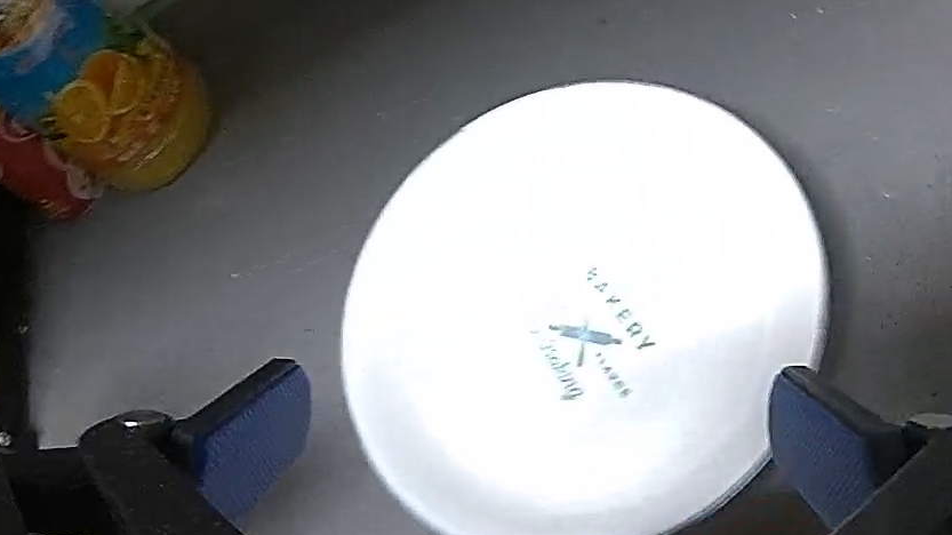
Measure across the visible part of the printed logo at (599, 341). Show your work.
Real size ≈ 3.7 cm
Edges: (557, 381), (633, 310)
Apparent size = √((633 - 557)² + (381 - 310)²) = 104 px
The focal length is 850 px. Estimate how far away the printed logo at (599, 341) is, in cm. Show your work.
Depth = focal length × real size / apparent size = 850 × 3.7 / 104 = 30.2 cm
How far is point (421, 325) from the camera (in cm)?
30.9
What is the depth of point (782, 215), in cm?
26.6
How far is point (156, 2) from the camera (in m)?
0.432
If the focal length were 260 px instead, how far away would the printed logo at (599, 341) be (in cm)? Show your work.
Depth = focal length × real size / apparent size = 260 × 3.7 / 104 = 9.2 cm
